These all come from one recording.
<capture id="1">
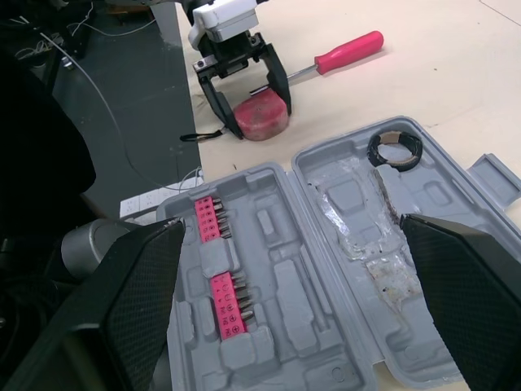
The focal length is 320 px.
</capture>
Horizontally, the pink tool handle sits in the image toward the right.
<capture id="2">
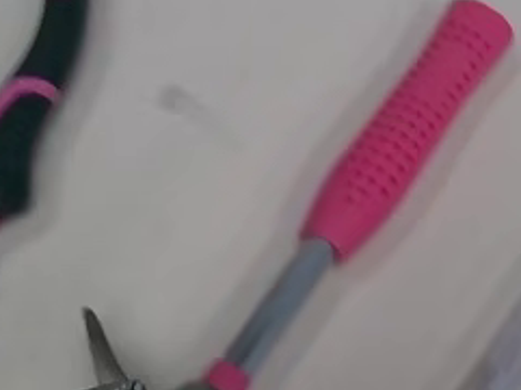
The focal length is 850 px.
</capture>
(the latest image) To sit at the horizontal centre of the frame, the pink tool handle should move left.
